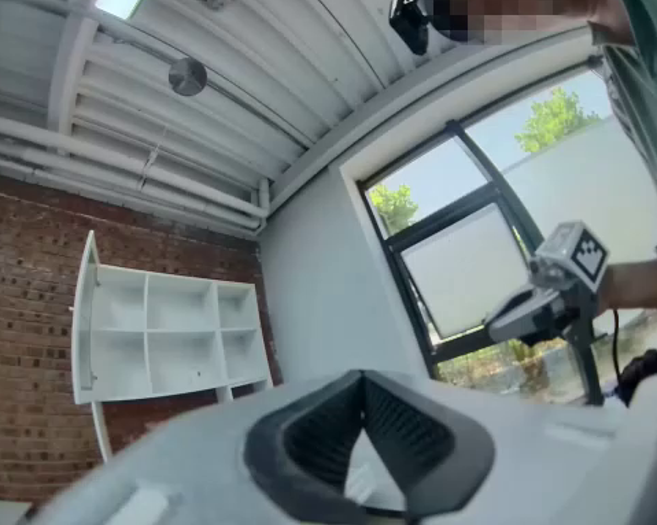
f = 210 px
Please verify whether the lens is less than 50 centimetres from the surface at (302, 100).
Nope.

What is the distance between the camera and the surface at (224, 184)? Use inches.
70.7

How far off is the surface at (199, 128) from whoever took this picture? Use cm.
125.9

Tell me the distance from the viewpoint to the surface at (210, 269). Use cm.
160.3

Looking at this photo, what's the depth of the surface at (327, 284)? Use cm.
147.1

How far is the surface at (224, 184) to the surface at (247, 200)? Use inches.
10.6

